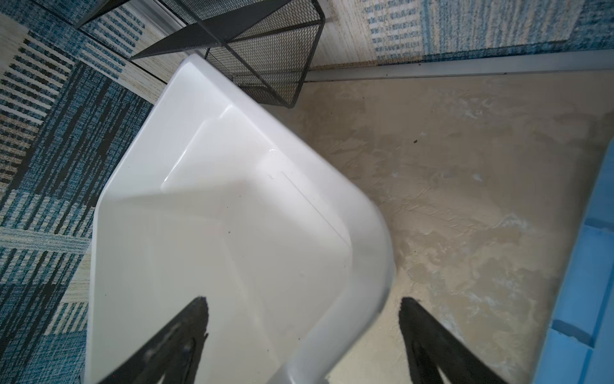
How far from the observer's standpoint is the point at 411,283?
0.707ft

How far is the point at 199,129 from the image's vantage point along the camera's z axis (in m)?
0.27

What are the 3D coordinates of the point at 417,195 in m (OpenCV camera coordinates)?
(0.125, 0.007, 0.237)

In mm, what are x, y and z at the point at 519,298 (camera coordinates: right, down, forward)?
(173, 82, 173)

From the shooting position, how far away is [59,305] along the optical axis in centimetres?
48.1

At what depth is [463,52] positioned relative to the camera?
269 mm

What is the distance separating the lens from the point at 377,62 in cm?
33.9

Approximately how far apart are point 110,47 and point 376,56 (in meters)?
0.52

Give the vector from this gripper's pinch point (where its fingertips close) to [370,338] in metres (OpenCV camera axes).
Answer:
(0.069, 0.091, 0.126)

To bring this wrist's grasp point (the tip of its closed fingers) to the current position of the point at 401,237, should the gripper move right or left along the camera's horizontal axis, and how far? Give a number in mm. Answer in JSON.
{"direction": "right", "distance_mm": 107}

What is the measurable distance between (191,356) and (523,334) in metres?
0.23

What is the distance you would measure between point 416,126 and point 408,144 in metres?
0.02

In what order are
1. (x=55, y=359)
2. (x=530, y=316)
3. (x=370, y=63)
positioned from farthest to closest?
(x=55, y=359) > (x=370, y=63) > (x=530, y=316)

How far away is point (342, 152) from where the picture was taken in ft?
1.01

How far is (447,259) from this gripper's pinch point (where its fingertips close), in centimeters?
17.8

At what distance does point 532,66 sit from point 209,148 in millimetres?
372

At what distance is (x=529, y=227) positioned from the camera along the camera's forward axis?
7.18 inches

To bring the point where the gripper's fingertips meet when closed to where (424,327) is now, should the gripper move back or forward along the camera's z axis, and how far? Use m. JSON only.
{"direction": "back", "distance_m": 0.018}

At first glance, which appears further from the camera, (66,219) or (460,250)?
(66,219)

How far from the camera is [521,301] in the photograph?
0.564ft

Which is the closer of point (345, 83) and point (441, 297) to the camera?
point (441, 297)

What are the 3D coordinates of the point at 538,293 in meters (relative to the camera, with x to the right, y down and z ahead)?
(0.183, 0.076, 0.168)

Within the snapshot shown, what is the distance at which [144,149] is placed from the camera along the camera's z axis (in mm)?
252

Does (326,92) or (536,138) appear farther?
(326,92)

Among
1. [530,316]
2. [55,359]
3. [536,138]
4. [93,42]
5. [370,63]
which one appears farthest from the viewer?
[55,359]

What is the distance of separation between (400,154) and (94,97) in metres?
0.59

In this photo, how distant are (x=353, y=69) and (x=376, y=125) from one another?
11.7 centimetres
